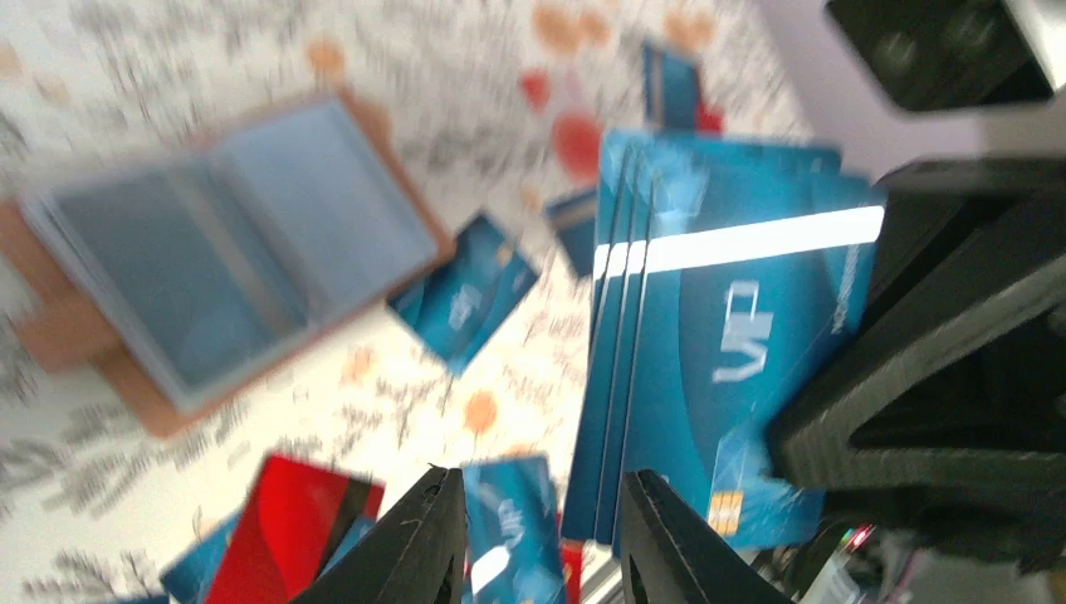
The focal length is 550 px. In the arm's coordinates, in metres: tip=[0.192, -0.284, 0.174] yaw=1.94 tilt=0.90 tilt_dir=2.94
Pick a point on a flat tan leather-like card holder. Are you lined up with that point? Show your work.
Flat tan leather-like card holder: pixel (214, 277)
Spot straight below the gripper: (323, 475)
Gap right in the image: about -0.054 m
Gap up in the image: about 0.078 m
Image right, in the arm's axes = (cos(yaw), sin(yaw)) = (cos(1.94), sin(1.94)) = (-0.361, 0.933)
Image up, in the arm's axes = (-sin(yaw), cos(yaw)) = (-0.933, -0.361)
Move = gap right * image right + gap up * image up = -0.054 * (-0.361, 0.933) + 0.078 * (-0.933, -0.361) = (-0.053, -0.079) m
Target = tip + move = (0.192, -0.284) + (-0.053, -0.079) = (0.139, -0.363) m
Length of the move = sqrt((-0.053)^2 + (-0.079)^2) = 0.095 m
Lined up (within 0.02 m)? 0.095 >= 0.02, so no
